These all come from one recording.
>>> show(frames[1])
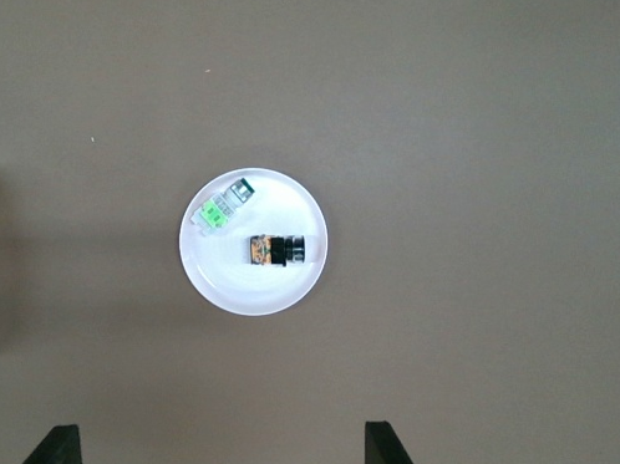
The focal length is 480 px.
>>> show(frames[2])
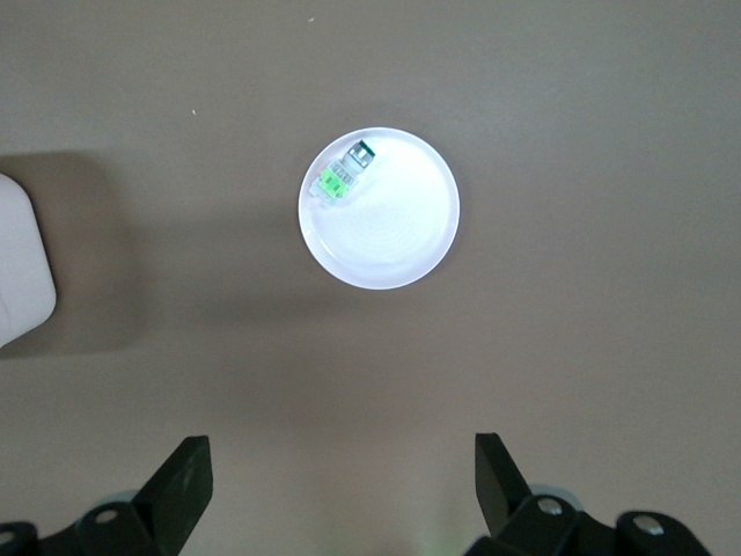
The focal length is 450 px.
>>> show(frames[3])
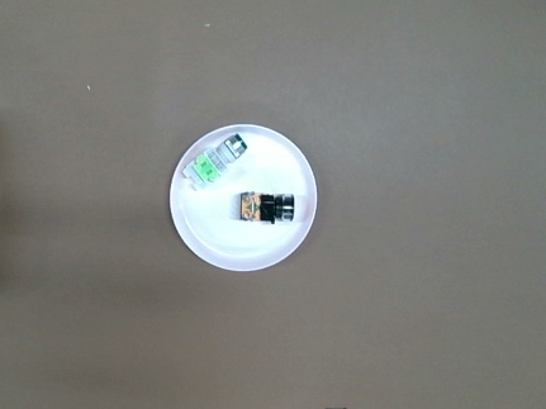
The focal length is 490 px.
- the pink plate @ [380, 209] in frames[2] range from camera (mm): 528
